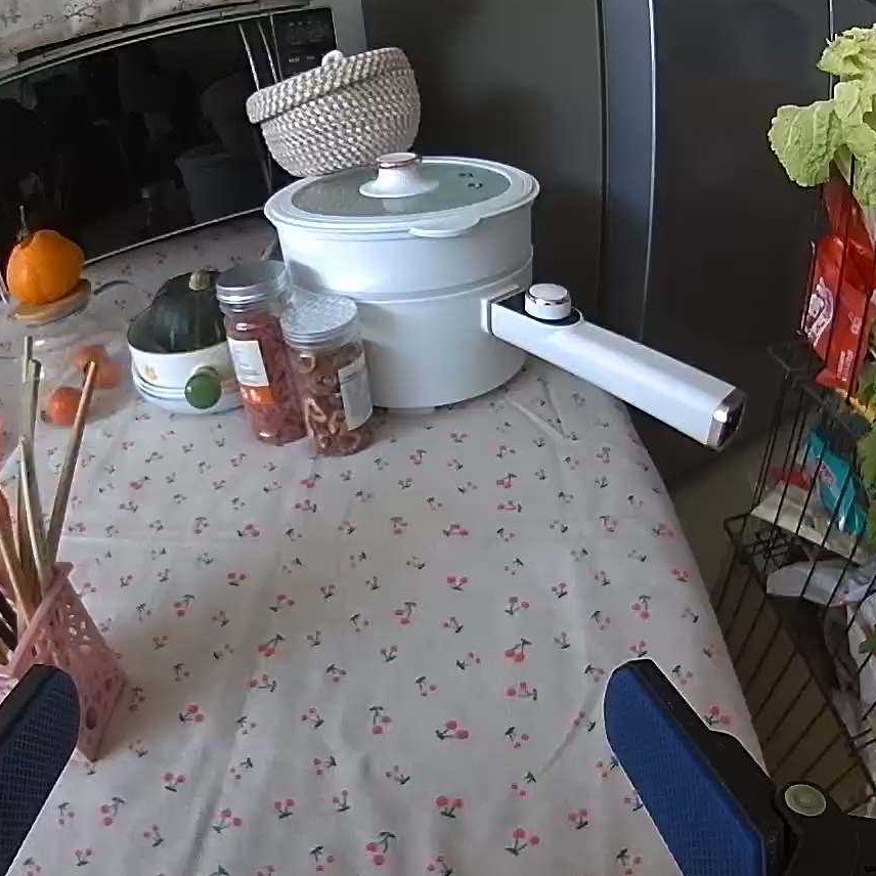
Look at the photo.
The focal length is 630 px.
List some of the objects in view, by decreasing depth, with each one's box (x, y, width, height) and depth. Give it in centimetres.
dark green squash: [127, 269, 99, 85]; 55.2 cm
white bowl: [129, 342, 113, 71]; 54.8 cm
orange pumpkin: [5, 228, 79, 79]; 51.8 cm
white woven basket: [246, 48, 175, 129]; 49.1 cm
glass jar: [216, 261, 90, 184]; 45.4 cm
glass jar: [281, 294, 93, 161]; 43.8 cm
white electric pot: [266, 152, 476, 294]; 43.3 cm

